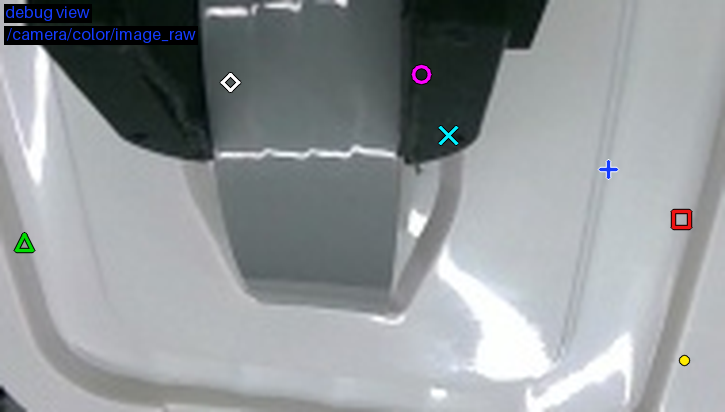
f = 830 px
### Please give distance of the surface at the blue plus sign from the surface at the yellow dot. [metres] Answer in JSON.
{"answer_m": 0.044}

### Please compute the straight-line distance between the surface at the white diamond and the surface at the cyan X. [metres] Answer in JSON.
{"answer_m": 0.025}

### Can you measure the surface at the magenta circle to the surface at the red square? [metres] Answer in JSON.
{"answer_m": 0.086}

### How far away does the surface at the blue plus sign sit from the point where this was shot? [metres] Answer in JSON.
{"answer_m": 0.140}

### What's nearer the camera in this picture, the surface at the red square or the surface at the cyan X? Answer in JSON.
{"answer": "surface at the cyan X"}

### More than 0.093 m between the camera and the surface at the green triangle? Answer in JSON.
{"answer": true}

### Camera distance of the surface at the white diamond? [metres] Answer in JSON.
{"answer_m": 0.091}

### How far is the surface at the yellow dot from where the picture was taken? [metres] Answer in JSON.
{"answer_m": 0.158}

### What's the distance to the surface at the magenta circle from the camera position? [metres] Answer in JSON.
{"answer_m": 0.077}

